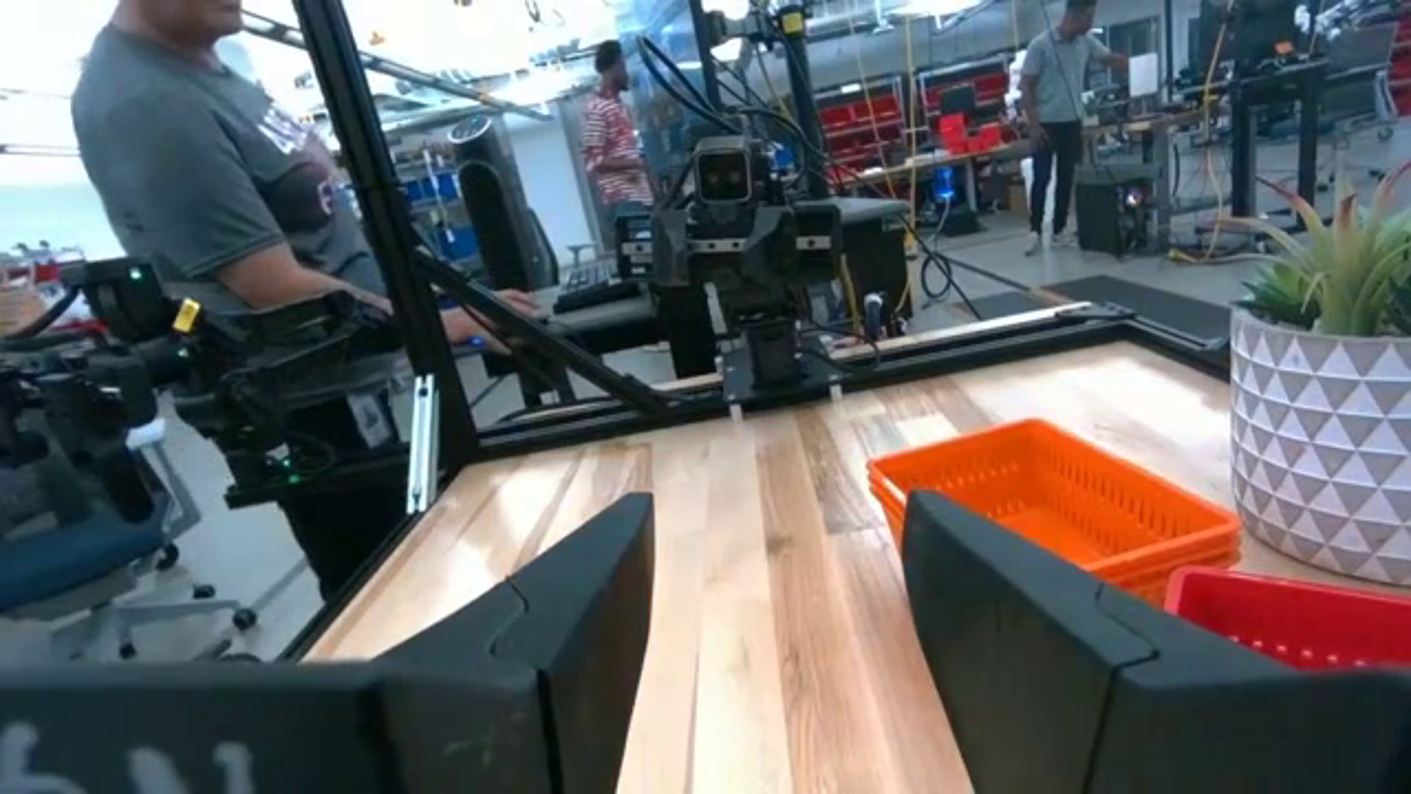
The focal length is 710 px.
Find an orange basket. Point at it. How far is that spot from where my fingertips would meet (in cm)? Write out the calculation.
Where the fingertips would meet: pixel (776, 521), depth ~ 10.9 cm
Orange basket: pixel (1021, 473), depth ~ 43.8 cm
Ahead = object depth - fingertip depth = 43.8 - 10.9 = 32.9 cm
Right of the fingertips ~ 18.4 cm
Down from the fingertips ~ 2.6 cm
Total distance = sqrt(ahead**2 + right**2 + down**2) = sqrt(32.9**2 + 18.4**2 + 2.6**2) = 37.8 cm
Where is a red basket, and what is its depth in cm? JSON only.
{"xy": [1319, 627], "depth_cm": 26.7}
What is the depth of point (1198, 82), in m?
3.602
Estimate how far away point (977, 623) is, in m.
0.081
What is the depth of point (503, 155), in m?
1.681
